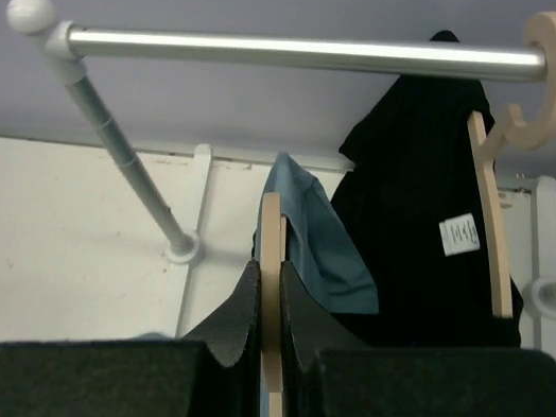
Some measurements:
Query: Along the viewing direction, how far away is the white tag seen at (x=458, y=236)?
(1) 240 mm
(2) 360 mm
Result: 2
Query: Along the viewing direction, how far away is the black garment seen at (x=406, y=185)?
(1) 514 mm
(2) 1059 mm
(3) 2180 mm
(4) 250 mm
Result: 1
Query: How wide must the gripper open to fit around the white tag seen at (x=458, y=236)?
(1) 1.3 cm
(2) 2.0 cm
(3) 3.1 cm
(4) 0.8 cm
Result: 3
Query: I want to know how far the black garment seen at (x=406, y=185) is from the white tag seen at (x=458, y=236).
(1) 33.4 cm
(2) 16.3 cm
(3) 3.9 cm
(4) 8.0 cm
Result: 2
